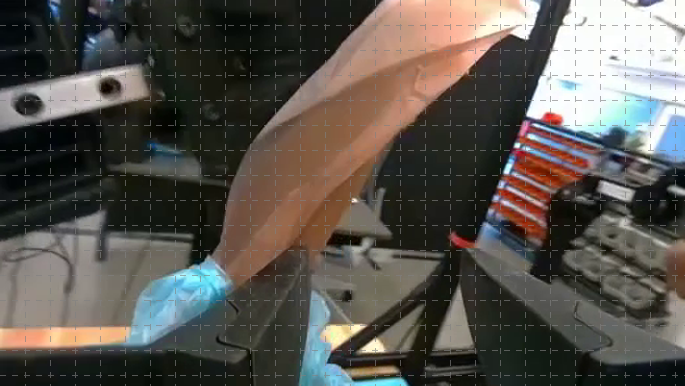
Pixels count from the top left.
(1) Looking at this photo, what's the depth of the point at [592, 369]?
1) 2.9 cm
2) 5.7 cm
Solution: 2
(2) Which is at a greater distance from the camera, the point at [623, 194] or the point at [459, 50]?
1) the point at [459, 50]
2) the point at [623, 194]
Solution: 2
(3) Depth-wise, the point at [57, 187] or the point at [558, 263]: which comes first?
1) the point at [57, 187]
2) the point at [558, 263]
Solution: 1
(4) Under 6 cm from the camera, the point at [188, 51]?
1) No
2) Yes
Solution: 1
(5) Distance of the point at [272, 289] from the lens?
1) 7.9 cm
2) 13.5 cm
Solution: 1
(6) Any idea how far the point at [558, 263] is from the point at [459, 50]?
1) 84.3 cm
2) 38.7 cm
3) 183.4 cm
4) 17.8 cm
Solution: 1
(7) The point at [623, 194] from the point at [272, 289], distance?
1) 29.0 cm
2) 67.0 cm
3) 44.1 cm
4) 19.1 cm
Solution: 2
